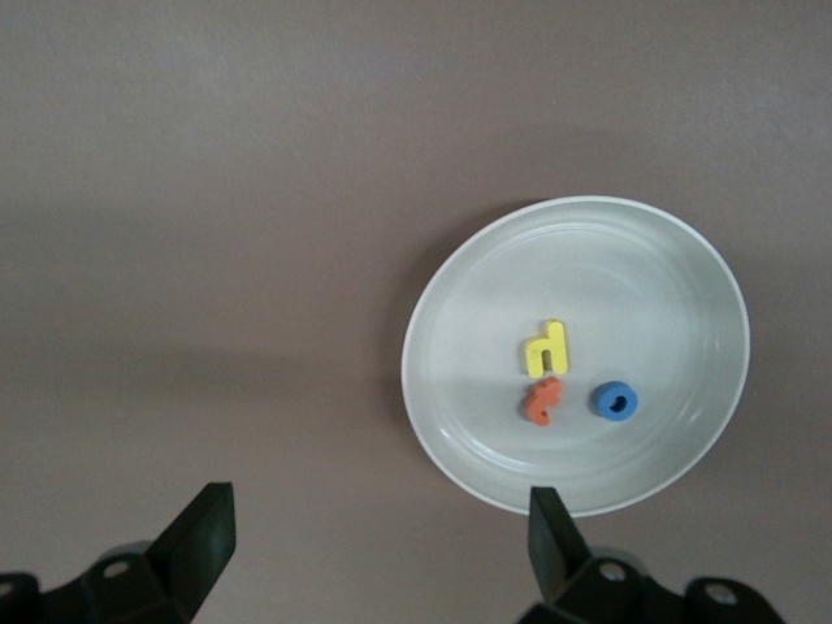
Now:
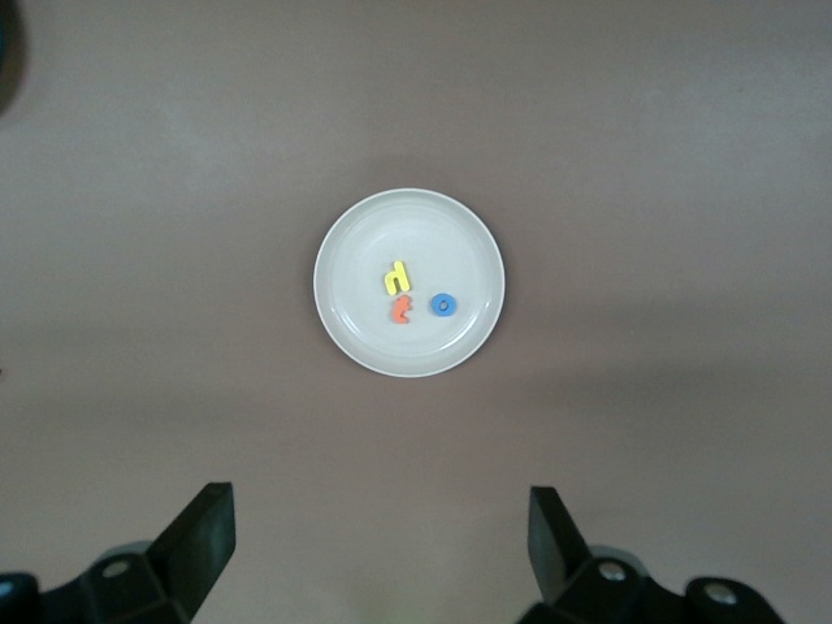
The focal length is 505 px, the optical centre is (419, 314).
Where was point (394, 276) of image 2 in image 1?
[545, 347]
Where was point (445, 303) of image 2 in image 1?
[621, 400]
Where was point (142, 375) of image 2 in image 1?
[81, 446]
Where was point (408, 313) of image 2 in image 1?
[554, 409]
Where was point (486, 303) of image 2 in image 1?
[694, 412]
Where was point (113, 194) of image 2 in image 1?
[43, 131]
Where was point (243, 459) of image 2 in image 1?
[239, 588]
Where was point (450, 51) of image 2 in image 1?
out of view
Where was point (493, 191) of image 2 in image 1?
[748, 218]
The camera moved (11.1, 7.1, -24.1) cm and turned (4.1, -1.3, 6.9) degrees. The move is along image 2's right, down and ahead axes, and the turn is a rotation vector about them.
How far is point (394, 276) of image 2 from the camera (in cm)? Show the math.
Same point in image 1: (545, 347)
Lens distortion: small
Corrected for the turn = (545, 347) rotated by (-4.1, 1.3, -6.9) degrees = (563, 367)
Shift in x = 563 - 394 = 169 px
Pixels from centre = 563 - 419 = 144 px
Depth = (focal length * move right - pixels from centre * move ahead) / shift = (505 * 11.1 - 144 * (-24.1)) / 169 = (5605.5 - (-3470.4)) / 169 = 9075.9 / 169 = 53.7 cm
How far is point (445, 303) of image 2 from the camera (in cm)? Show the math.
Same point in image 1: (621, 400)
Lens distortion: small
Corrected for the turn = (621, 400) rotated by (-4.1, 1.3, -6.9) degrees = (648, 412)
Shift in x = 648 - 445 = 203 px
Pixels from centre = 648 - 419 = 229 px
Depth = (focal length * move right - pixels from centre * move ahead) / shift = (505 * 11.1 - 229 * (-24.1)) / 203 = (5605.5 - (-5518.9)) / 203 = 11124.4 / 203 = 54.8 cm
